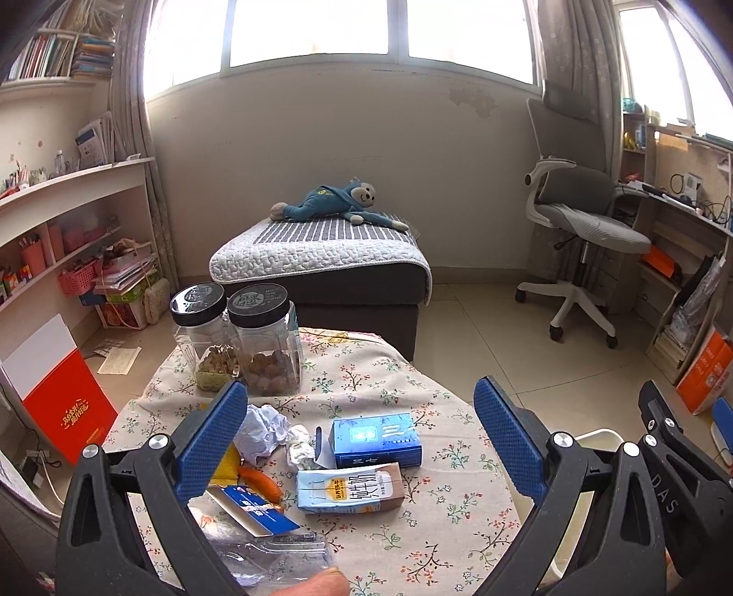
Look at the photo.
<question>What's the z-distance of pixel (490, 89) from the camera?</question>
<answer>91.7 cm</answer>
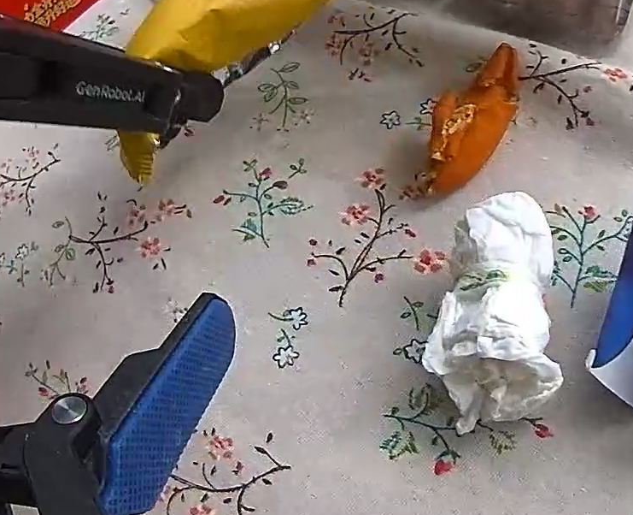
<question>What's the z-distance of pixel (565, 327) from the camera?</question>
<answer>16.5 cm</answer>
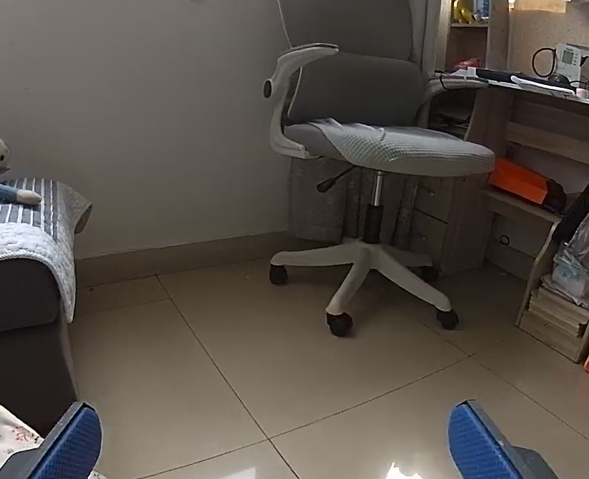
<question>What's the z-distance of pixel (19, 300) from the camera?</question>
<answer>52.0 cm</answer>
